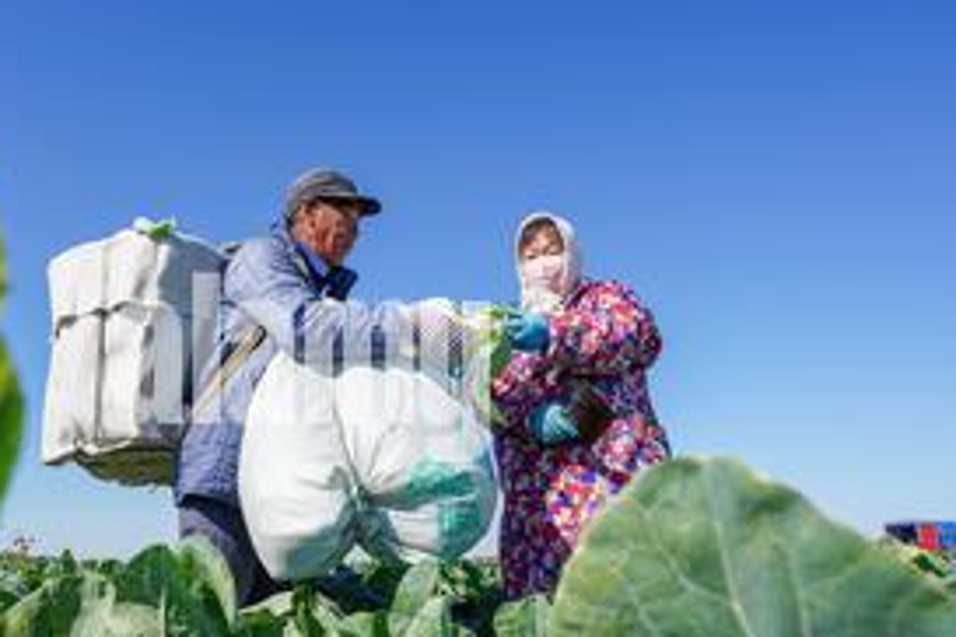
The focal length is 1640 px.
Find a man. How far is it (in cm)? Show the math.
Pixel: (292, 323)
Endpoints: (201, 533), (355, 183)
Span in pixels = √((355 − 201)² + (533 − 183)²) = 382 px
Real span ≈ 99.4 cm
Depth = focal length × real span / span in pixels = 1640 × 99.4 / 382 = 426.7 cm
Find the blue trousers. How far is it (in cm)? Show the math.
Pixel: (229, 544)
Endpoints: (190, 498), (267, 593)
Span in pixels = √((267 − 190)² + (593 − 498)²) = 122 px
Real span ≈ 31.6 cm
Depth = focal length × real span / span in pixels = 1640 × 31.6 / 122 = 424.8 cm
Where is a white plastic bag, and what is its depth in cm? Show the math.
Pixel: (362, 467)
Endpoints: (243, 463), (495, 477)
Span in pixels = √((495 − 243)² + (477 − 463)²) = 252 px
Real span ≈ 61.2 cm
Depth = focal length × real span / span in pixels = 1640 × 61.2 / 252 = 398.3 cm
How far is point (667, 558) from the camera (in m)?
1.665
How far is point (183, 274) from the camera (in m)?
4.728
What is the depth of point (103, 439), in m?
4.575
